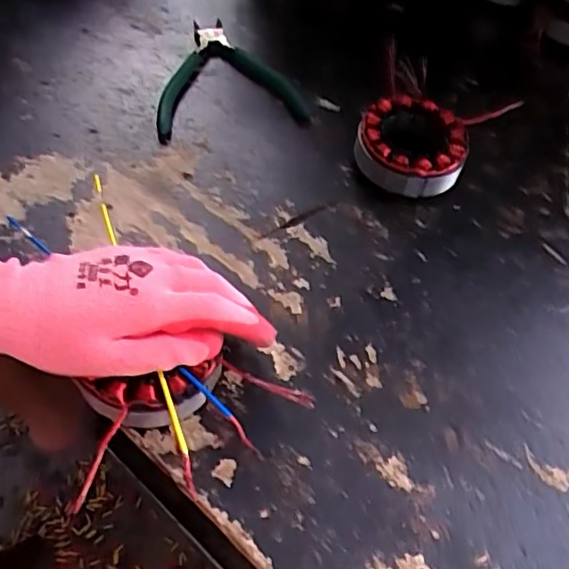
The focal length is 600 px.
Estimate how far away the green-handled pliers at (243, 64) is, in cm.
57.0
